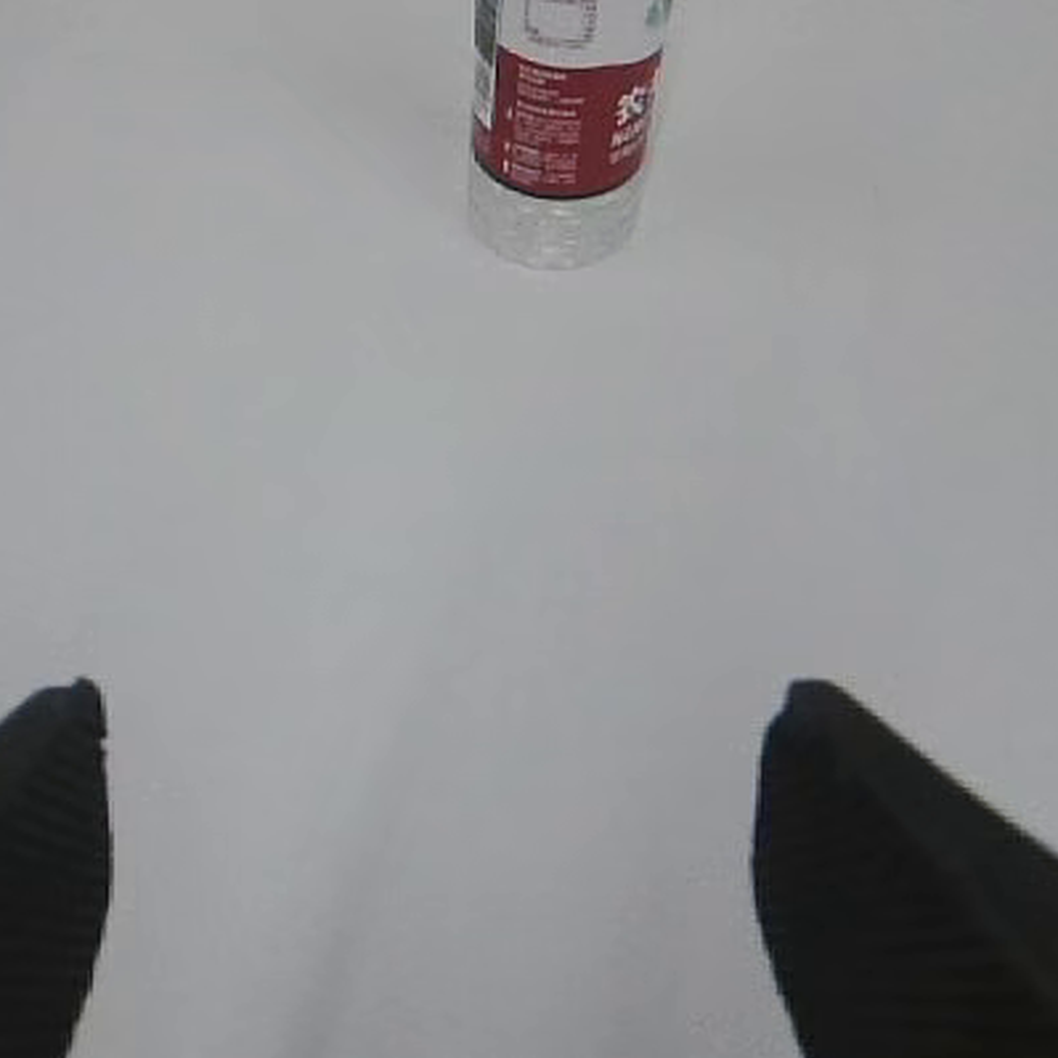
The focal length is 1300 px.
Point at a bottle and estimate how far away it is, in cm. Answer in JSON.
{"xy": [571, 67], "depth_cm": 40.8}
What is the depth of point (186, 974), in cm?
31.7
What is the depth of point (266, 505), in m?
0.404
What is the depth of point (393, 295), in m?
0.463
